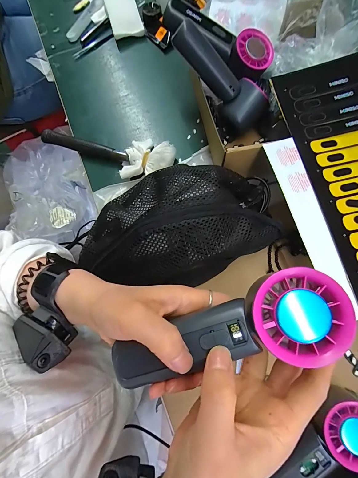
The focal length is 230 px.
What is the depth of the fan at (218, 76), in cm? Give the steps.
Edges: (172, 36), (258, 121)
Actual span ≈ 16.3 cm
Span in pixels = √((258 − 172)² + (121 − 36)²) = 121 px
Depth = focal length × actual span ÷ span in pixels = 230 × 16.3 ÷ 121 = 31.0 cm
